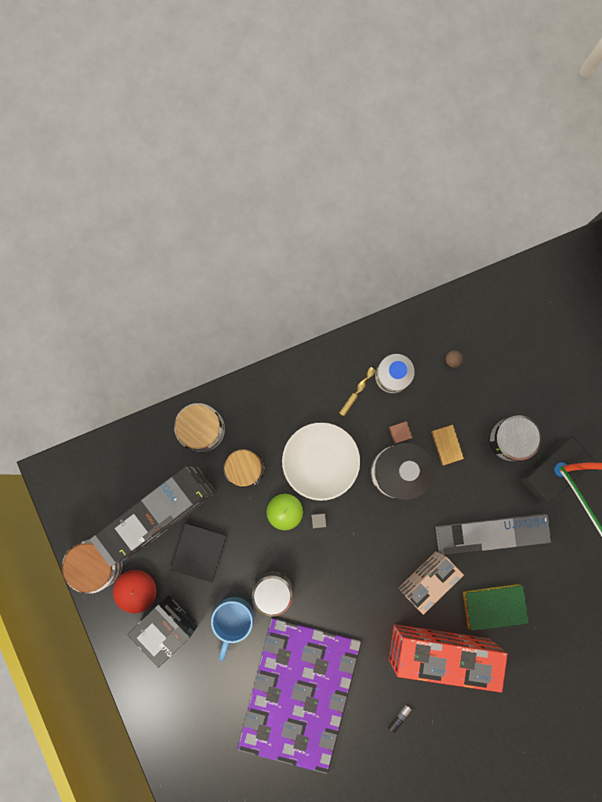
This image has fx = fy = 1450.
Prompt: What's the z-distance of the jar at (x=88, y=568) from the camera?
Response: around 2.34 m

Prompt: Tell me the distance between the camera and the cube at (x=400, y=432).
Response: around 2.46 m

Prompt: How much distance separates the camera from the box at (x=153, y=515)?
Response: around 2.19 m

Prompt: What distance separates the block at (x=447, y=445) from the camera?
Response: around 2.47 m

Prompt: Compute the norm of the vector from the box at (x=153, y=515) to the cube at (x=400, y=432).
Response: around 0.49 m

